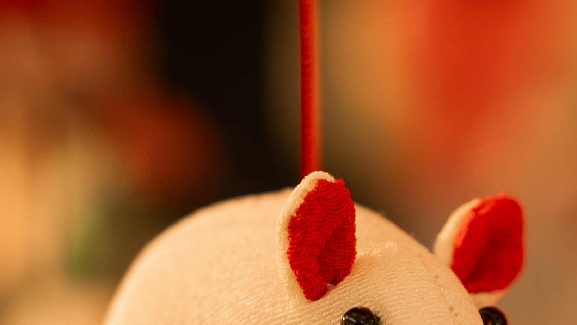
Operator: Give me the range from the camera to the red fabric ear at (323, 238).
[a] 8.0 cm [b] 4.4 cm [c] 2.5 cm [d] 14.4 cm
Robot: [d] 14.4 cm
